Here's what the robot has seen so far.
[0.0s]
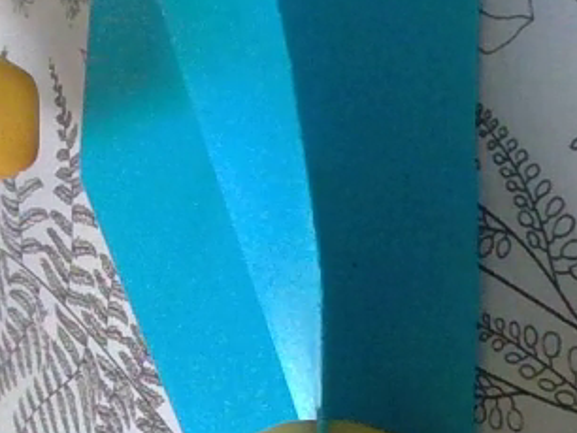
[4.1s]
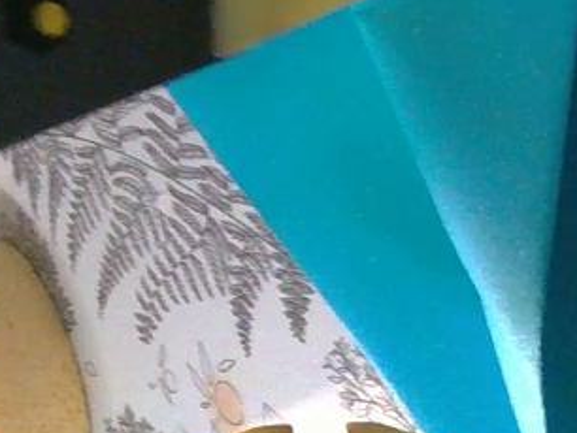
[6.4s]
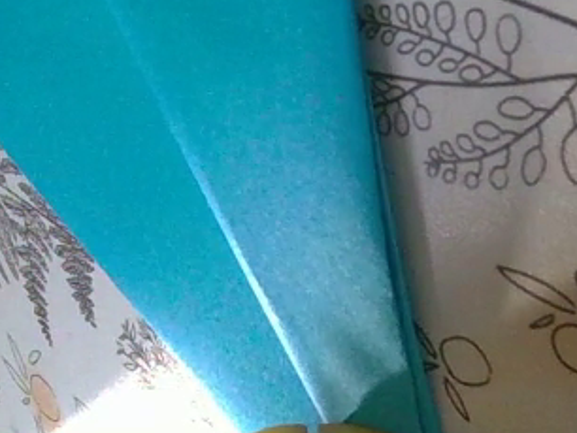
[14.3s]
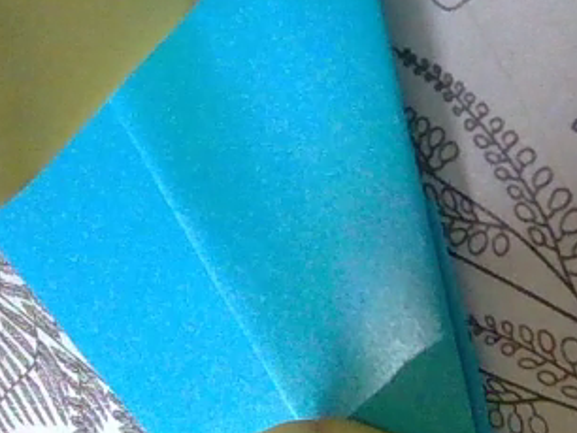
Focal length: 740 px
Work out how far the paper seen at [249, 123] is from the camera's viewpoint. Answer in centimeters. 8.4 centimeters.
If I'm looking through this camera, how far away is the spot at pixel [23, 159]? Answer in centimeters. 6.4 centimeters.
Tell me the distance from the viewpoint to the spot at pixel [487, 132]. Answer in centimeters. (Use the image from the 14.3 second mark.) 6.7 centimeters.
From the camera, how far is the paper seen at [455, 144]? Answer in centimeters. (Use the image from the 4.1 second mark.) 10.6 centimeters.
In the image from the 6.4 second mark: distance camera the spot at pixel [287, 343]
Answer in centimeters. 9.3 centimeters.
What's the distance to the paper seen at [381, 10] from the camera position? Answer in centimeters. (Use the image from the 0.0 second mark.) 8.2 centimeters.
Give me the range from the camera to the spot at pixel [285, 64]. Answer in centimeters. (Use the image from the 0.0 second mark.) 8.5 centimeters.
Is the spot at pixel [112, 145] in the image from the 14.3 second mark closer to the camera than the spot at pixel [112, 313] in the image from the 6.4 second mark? Yes.
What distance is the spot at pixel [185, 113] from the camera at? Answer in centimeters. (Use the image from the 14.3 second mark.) 9.0 centimeters.
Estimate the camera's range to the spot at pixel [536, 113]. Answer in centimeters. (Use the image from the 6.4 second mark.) 6.2 centimeters.
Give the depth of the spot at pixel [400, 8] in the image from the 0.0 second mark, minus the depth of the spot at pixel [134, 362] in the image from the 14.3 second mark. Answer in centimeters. -3.6 centimeters.
